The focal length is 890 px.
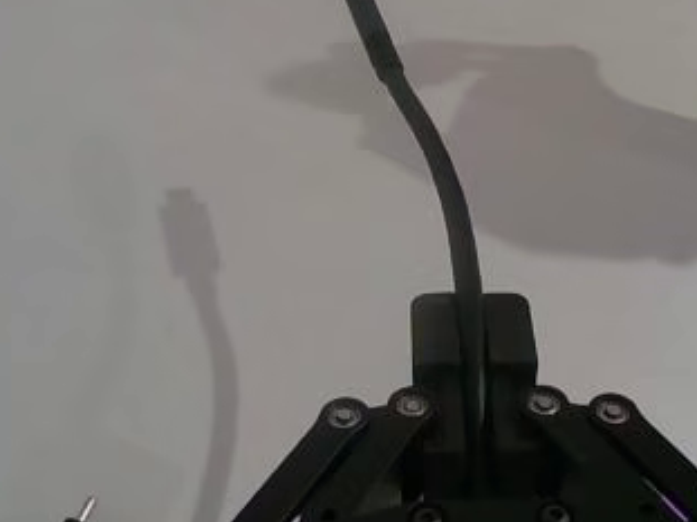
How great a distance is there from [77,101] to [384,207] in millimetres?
127

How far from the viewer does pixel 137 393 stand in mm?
267

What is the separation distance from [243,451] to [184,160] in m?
0.117

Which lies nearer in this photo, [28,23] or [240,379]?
[240,379]

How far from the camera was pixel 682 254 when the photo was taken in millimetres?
286

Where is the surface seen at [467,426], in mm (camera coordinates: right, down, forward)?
(20, 28, 147)

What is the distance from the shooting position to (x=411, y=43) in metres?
0.357

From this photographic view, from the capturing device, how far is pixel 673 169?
1.017 feet

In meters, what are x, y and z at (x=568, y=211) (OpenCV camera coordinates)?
(0.076, -0.017, 0.300)

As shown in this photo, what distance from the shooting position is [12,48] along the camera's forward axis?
361 mm

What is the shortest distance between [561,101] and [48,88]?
19.6cm

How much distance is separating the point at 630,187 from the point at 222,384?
156mm

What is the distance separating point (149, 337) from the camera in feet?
0.908

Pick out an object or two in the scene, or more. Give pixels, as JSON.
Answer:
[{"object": "data cable", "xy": [449, 180]}]

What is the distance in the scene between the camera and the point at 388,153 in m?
0.319

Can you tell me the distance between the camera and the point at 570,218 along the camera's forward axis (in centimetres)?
29.7
